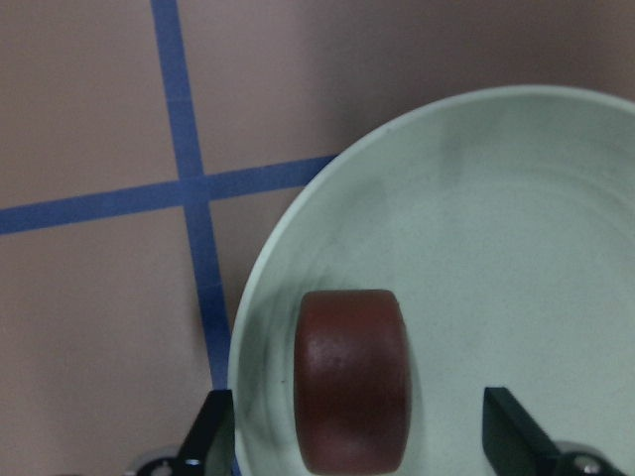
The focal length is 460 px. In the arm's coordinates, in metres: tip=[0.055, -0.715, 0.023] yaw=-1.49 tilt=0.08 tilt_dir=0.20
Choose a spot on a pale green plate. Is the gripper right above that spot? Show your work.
Pale green plate: pixel (495, 218)
Spot straight below the gripper: (355, 404)
Error right in the image ~ 0.054 m
Error up in the image ~ 0.064 m
Image right, in the arm's axes = (cos(yaw), sin(yaw)) = (cos(-1.49), sin(-1.49)) = (0.081, -0.997)
Image up, in the arm's axes = (-sin(yaw), cos(yaw)) = (0.997, 0.081)
Move = error right * image right + error up * image up = 0.054 * (0.081, -0.997) + 0.064 * (0.997, 0.081) = (0.068, -0.049) m
New position = tip + move = (0.055, -0.715) + (0.068, -0.049) = (0.123, -0.764) m
Length of the move = sqrt(0.068**2 + (-0.049)**2) = 0.084 m
Lined up (within 0.02 m)? 0.084 >= 0.02, so no
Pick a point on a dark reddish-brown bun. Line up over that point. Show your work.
Dark reddish-brown bun: pixel (353, 383)
Spot straight below the gripper: (355, 404)
Error right in the image ~ -0.002 m
Error up in the image ~ 0.015 m
Image right, in the arm's axes = (cos(yaw), sin(yaw)) = (cos(-1.49), sin(-1.49)) = (0.081, -0.997)
Image up, in the arm's axes = (-sin(yaw), cos(yaw)) = (0.997, 0.081)
Move = error right * image right + error up * image up = -0.002 * (0.081, -0.997) + 0.015 * (0.997, 0.081) = (0.015, 0.003) m
New position = tip + move = (0.055, -0.715) + (0.015, 0.003) = (0.070, -0.712) m
Length of the move = sqrt(0.015**2 + 0.003**2) = 0.015 m
Already lined up (within 0.02 m)? 0.015 < 0.02, so yes
